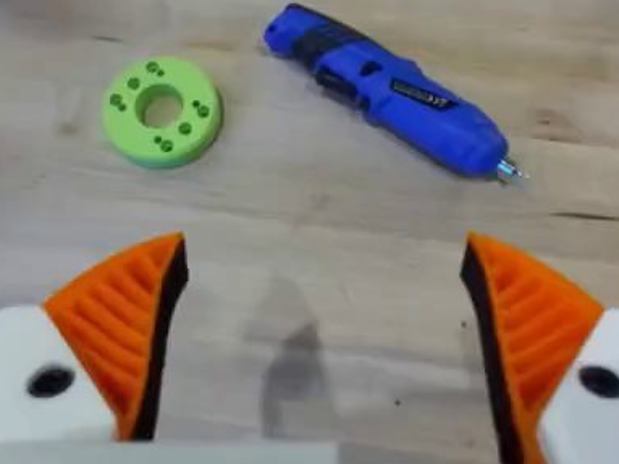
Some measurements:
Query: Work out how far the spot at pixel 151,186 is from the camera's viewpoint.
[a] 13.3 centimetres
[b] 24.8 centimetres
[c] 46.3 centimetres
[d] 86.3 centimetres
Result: c
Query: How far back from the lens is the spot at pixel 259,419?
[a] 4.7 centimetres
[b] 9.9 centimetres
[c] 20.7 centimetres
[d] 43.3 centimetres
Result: d
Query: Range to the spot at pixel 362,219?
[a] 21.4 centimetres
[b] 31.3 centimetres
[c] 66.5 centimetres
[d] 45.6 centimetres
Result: d
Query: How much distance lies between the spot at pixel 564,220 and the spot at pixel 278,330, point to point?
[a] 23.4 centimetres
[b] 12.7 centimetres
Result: a
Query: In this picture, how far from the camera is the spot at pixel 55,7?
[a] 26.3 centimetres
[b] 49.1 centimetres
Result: b
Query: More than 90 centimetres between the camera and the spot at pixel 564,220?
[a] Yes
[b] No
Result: b
